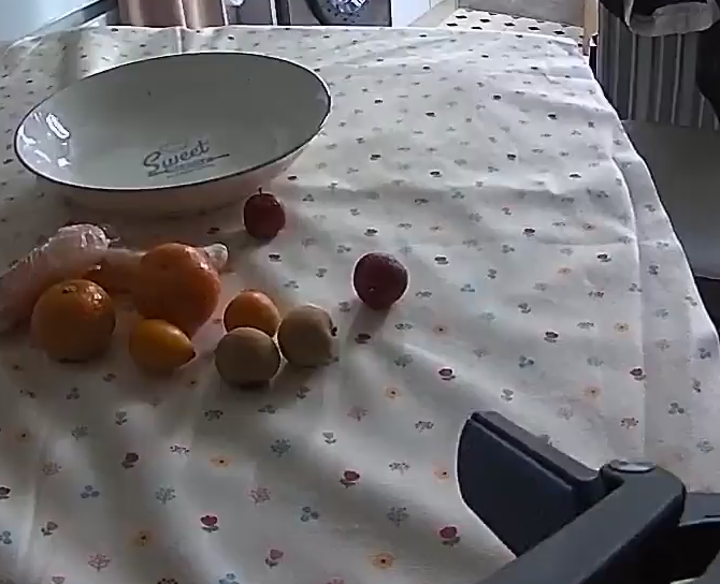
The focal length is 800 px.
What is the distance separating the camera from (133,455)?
31.0cm

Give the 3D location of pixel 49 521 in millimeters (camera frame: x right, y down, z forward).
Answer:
(-116, 91, 285)

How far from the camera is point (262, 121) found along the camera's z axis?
530 mm

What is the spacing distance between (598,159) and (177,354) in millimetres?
302

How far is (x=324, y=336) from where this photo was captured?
349 mm

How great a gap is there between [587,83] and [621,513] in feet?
1.870

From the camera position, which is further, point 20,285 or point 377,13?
point 377,13

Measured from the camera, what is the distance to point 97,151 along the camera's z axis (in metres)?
0.512

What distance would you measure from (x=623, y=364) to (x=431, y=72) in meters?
0.337

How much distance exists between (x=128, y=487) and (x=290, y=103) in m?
0.309

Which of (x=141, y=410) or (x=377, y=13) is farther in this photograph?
(x=377, y=13)

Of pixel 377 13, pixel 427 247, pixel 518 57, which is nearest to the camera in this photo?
pixel 427 247

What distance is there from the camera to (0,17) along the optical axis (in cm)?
116.5

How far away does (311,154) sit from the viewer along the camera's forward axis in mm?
516

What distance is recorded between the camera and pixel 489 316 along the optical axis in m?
0.382

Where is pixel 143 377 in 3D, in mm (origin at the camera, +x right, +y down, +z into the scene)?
(-97, 39, 351)

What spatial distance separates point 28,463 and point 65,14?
121.1 cm

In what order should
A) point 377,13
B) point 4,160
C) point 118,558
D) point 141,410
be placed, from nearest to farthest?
1. point 118,558
2. point 141,410
3. point 4,160
4. point 377,13

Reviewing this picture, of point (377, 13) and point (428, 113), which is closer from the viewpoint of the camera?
point (428, 113)

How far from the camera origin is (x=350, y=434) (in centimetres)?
32.4

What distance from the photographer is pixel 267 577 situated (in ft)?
0.882

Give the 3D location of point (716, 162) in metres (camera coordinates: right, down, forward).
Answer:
(0.545, -0.179, 1.114)

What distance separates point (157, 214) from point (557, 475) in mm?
373
